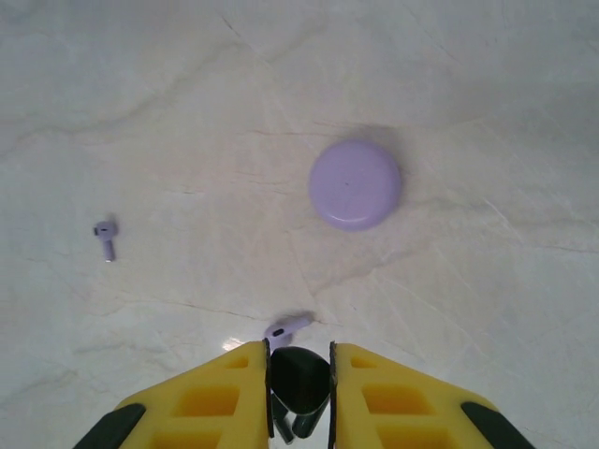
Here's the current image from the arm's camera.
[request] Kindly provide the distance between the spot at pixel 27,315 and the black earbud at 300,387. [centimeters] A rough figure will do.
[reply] roughly 36 cm
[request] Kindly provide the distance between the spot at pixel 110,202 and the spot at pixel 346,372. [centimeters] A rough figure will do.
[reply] roughly 27 cm
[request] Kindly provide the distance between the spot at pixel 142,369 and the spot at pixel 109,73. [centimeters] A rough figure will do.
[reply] roughly 23 cm
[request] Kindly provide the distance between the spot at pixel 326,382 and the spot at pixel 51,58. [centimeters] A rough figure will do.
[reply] roughly 37 cm
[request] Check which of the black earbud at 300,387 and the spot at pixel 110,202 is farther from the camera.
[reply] the spot at pixel 110,202
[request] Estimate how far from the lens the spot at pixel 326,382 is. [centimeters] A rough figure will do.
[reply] roughly 9 cm
